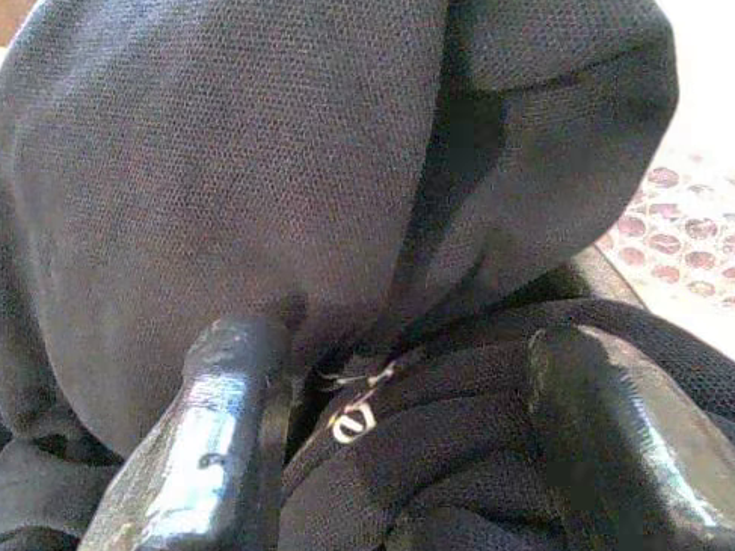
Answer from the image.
Query: The point at (636, 141) is how far from the camera in centimeters?
Result: 9.5
Query: farther from camera: the point at (112, 204) or the black knit garment seen at (322, 157)?
Result: point at (112, 204)
